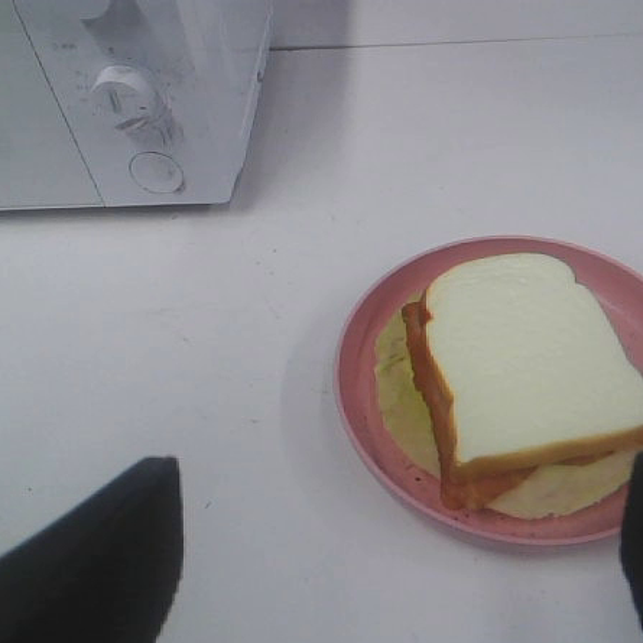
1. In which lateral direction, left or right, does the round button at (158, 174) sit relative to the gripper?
Hmm, left.
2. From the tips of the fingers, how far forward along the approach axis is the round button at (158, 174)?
Something like 40.9 cm.
